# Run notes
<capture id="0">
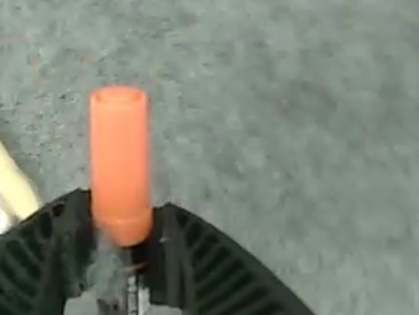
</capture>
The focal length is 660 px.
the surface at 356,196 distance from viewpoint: 10.7 inches
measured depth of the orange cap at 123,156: 4.7 inches
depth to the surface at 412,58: 10.2 inches
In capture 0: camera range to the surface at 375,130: 10.4 inches
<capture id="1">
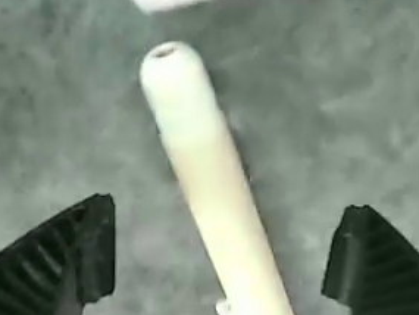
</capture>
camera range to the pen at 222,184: 5.0 inches
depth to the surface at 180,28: 4.5 inches
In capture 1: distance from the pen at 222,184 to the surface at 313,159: 0.7 inches
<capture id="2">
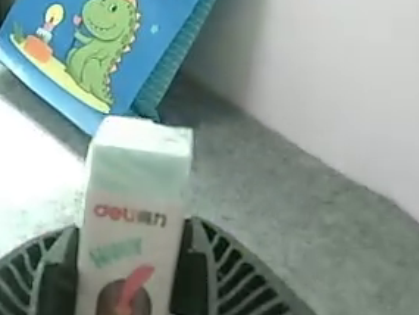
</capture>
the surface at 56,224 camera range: 18.7 inches
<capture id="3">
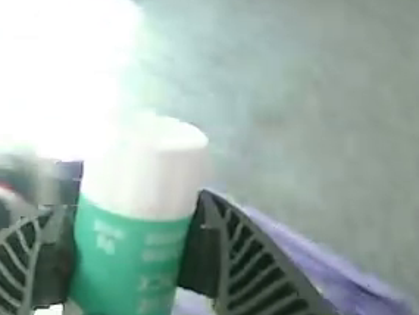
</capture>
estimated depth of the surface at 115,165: 4.6 inches
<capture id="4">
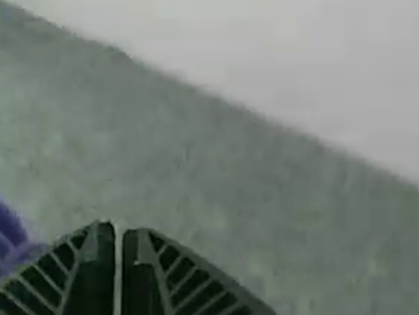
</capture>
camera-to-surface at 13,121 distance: 19.3 inches
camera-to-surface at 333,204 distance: 19.2 inches
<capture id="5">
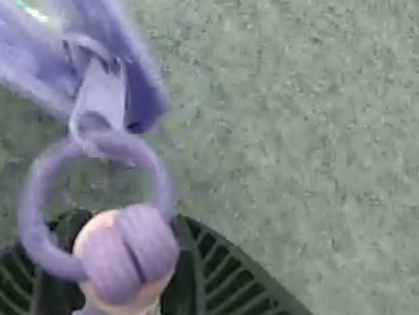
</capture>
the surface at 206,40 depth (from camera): 13.5 inches
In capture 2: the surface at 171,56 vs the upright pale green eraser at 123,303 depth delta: 18.3 inches
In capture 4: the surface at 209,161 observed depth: 19.6 inches
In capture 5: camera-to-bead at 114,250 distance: 4.3 inches
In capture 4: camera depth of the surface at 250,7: 20.4 inches
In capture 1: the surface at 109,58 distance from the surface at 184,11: 0.6 inches
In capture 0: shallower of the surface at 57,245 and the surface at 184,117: the surface at 57,245
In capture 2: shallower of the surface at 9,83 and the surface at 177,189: the surface at 177,189
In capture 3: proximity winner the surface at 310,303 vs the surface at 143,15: the surface at 310,303
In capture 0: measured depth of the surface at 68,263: 4.5 inches
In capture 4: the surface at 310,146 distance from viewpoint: 21.2 inches
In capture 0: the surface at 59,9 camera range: 8.5 inches
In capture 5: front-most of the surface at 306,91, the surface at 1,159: the surface at 1,159
